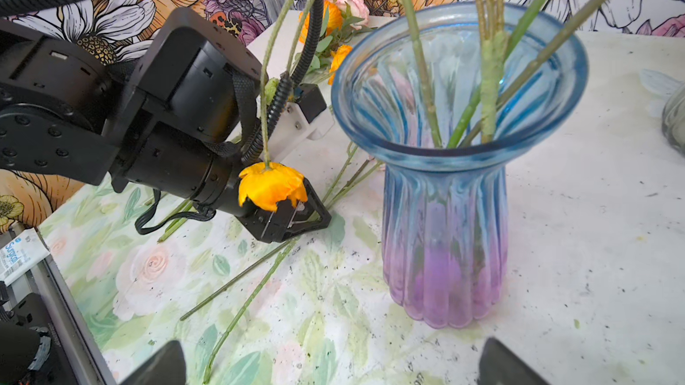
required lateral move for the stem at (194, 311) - left
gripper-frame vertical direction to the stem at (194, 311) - down
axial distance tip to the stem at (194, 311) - 19 centimetres
